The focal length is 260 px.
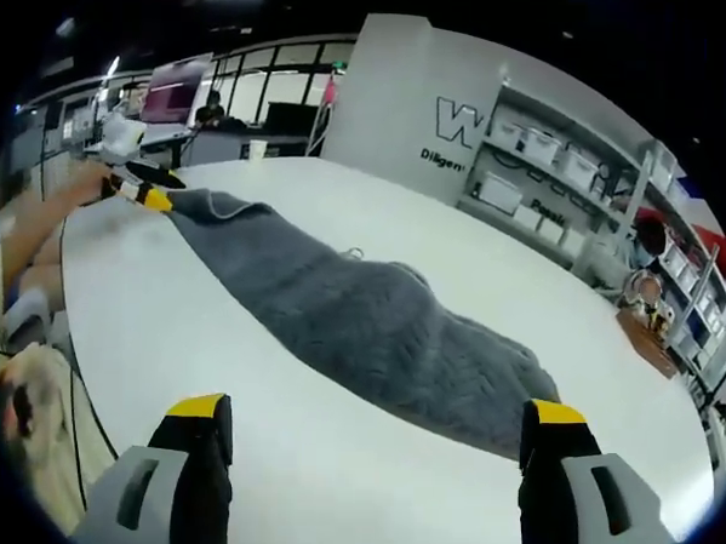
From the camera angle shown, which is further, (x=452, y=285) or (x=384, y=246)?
(x=384, y=246)

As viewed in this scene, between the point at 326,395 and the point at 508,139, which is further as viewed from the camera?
the point at 508,139

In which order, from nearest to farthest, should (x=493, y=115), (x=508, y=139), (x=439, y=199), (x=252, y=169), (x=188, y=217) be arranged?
(x=188, y=217)
(x=252, y=169)
(x=508, y=139)
(x=493, y=115)
(x=439, y=199)

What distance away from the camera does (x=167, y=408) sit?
0.13m

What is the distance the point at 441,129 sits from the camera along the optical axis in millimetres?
2345

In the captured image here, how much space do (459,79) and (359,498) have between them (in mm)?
3089

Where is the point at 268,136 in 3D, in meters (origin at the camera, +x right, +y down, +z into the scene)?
(-0.915, -1.323, 2.115)

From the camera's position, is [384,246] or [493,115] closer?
[384,246]

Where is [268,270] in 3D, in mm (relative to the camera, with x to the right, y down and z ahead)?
(-116, -2, 302)

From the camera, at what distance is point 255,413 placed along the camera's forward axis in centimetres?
15.7

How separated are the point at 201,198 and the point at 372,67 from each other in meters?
2.92

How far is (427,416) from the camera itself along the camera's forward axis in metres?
0.19

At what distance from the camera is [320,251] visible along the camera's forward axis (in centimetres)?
37.0

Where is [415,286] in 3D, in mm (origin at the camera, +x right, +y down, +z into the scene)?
(61, 17, 298)

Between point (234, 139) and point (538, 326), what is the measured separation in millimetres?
2527

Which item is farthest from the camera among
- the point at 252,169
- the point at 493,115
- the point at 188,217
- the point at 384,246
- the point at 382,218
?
the point at 493,115

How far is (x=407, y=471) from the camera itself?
0.14m

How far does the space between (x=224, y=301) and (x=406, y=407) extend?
210 millimetres

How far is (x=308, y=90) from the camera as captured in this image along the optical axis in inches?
129.37

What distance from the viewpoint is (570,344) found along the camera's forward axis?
14.04 inches

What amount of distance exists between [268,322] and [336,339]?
0.228 feet

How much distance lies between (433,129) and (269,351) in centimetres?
282.8

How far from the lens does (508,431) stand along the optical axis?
0.18 meters
